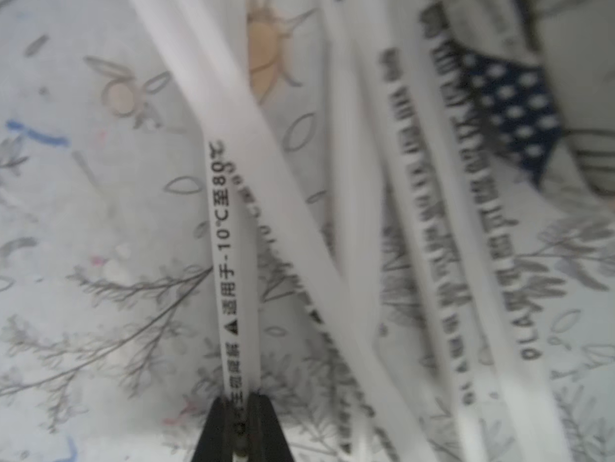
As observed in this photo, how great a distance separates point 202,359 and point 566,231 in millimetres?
104

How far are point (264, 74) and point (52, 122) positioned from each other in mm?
50

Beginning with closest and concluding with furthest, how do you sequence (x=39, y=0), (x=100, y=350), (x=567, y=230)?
(x=39, y=0) < (x=100, y=350) < (x=567, y=230)

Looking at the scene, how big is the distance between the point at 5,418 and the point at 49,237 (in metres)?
0.054

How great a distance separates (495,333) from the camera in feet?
0.347

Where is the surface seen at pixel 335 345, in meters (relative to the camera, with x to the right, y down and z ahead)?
(0.007, 0.029, 0.093)

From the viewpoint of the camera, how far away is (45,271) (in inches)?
2.90

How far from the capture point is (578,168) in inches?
2.88

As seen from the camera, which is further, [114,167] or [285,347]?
[285,347]

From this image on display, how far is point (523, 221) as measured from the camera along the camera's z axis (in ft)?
0.332

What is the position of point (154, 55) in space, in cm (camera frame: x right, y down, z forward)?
(-3.5, -3.7, 6.9)

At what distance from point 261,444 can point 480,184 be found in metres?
0.076

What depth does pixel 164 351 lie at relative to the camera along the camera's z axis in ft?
0.284

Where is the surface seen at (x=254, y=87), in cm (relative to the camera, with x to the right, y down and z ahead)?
(-1.3, -3.1, 7.6)

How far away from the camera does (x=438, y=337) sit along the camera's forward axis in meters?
0.102

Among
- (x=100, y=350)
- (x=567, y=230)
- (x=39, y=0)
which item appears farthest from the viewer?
(x=567, y=230)

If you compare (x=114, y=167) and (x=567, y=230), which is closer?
(x=114, y=167)

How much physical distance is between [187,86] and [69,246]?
4.8cm

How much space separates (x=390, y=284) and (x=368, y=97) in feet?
0.150

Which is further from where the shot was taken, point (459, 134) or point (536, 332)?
point (536, 332)

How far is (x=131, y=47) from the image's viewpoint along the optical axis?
0.067m

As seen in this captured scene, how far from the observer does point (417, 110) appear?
0.082m

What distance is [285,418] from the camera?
10.0cm
